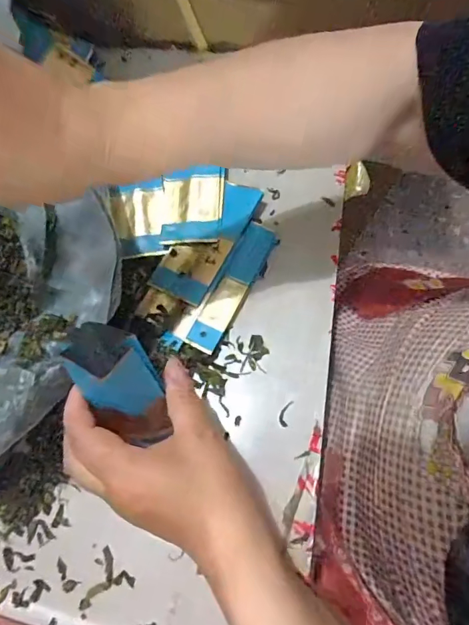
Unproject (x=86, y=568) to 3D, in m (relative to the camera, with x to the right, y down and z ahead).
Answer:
(-0.107, 0.184, 0.321)

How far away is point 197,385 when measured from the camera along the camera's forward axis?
1.176 ft

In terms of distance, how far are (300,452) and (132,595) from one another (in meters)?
0.155

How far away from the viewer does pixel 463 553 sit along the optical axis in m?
0.260

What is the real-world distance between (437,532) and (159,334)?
0.242 meters

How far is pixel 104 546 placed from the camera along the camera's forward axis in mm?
325

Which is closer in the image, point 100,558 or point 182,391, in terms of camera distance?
point 182,391

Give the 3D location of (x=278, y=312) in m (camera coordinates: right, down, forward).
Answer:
(0.038, -0.001, 0.377)

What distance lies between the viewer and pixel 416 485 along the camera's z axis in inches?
11.52

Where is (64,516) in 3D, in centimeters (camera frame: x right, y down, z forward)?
(-12.9, 15.3, 33.3)

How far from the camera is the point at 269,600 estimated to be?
239 millimetres

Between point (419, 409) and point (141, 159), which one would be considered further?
point (419, 409)

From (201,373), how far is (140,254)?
127 mm

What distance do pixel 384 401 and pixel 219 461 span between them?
0.481 feet

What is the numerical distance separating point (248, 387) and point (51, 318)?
0.161 metres

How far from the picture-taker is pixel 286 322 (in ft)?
1.227

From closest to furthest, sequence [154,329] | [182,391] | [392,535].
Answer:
[182,391], [392,535], [154,329]

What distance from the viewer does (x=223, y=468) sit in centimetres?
26.0

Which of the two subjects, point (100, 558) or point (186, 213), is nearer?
point (100, 558)

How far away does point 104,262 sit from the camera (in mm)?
298

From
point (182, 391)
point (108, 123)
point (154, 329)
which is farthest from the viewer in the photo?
point (154, 329)

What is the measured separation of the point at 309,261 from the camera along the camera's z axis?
1.286ft

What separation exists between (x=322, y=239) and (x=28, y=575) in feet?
1.167
